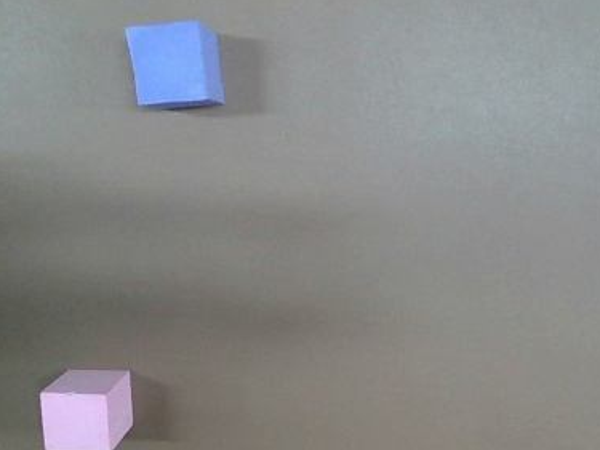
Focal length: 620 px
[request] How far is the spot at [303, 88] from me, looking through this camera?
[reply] 57.4 centimetres
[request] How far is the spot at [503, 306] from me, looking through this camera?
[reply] 57.6 centimetres
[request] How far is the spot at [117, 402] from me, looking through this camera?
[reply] 60.3 centimetres
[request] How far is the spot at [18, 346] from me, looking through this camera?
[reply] 64.9 centimetres
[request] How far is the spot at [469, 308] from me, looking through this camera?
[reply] 58.1 centimetres
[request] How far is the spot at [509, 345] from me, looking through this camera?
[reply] 58.1 centimetres
